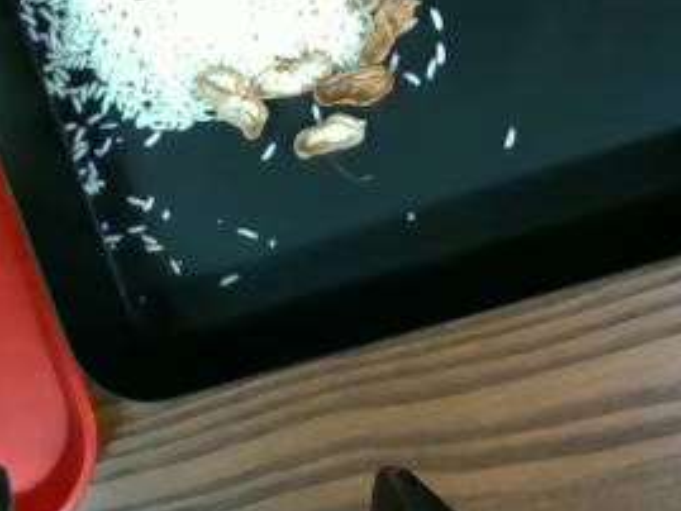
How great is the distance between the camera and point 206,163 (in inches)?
11.02

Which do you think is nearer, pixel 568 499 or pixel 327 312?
pixel 327 312

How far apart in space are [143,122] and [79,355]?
82 mm

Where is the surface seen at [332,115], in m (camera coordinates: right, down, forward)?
(-0.003, -0.047, 0.276)

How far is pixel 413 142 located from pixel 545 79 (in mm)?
45

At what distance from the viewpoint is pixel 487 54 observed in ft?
0.896

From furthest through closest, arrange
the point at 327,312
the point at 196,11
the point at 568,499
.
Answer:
1. the point at 568,499
2. the point at 327,312
3. the point at 196,11

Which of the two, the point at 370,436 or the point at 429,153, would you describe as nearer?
the point at 429,153

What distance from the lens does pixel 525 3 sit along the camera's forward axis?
0.885ft

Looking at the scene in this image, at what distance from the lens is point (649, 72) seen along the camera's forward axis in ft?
0.907

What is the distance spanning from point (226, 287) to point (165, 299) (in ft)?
0.075

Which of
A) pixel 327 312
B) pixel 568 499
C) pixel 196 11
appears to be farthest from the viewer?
pixel 568 499

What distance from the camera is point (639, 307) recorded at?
297 millimetres

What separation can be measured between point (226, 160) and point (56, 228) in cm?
6.3

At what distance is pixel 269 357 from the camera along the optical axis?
27.7cm

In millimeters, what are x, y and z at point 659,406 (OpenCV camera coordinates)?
(105, 50, 305)

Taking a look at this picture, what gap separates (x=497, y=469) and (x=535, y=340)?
49mm

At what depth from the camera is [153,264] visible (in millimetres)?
289

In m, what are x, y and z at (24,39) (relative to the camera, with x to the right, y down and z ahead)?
(-0.110, -0.075, 0.268)

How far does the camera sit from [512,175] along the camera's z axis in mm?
283

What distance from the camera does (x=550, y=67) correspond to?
10.82 inches

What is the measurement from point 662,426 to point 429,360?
0.264ft

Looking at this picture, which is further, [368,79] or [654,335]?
[654,335]
